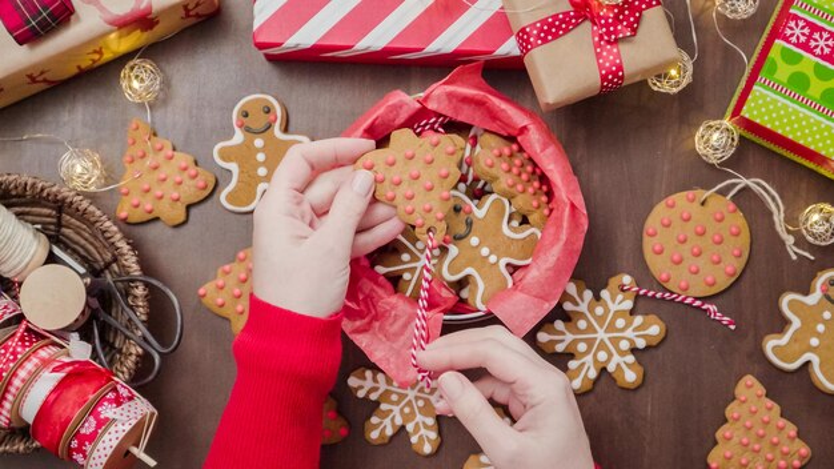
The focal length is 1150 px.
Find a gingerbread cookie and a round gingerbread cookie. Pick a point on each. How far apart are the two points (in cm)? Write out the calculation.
Gingerbread cookie: pixel (601, 335), depth ≈ 82.2 cm
Round gingerbread cookie: pixel (696, 243), depth ≈ 82.8 cm
Offset across the image ≈ 9.5 cm
Depth offset = 82.8 − 82.2 = 0.6 cm
Total distance = √(offset across the image² + depth offset²) = √(9.5² + 0.6²) = 9.5 cm
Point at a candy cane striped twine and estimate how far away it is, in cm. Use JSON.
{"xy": [422, 313], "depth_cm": 75.1}
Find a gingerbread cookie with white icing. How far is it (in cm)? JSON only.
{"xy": [485, 247], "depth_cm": 78.3}
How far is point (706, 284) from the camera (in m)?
0.827
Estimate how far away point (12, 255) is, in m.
0.758
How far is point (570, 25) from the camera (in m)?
0.776
